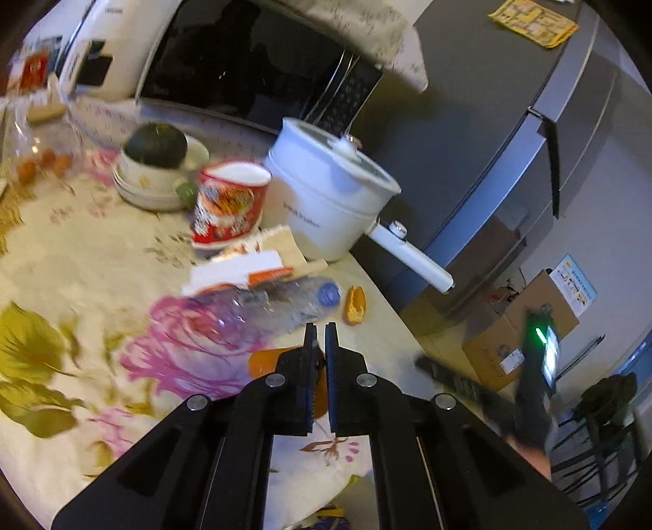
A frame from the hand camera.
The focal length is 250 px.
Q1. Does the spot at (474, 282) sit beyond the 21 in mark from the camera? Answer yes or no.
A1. yes

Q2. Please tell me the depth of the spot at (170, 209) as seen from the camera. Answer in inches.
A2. 12.4

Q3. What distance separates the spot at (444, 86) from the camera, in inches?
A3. 18.4

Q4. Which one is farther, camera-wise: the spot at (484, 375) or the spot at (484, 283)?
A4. spot at (484, 375)

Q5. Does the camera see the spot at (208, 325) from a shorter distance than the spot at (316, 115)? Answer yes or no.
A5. yes

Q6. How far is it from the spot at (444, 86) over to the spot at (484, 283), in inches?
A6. 27.3

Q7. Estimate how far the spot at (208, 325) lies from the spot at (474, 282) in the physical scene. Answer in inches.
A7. 30.2

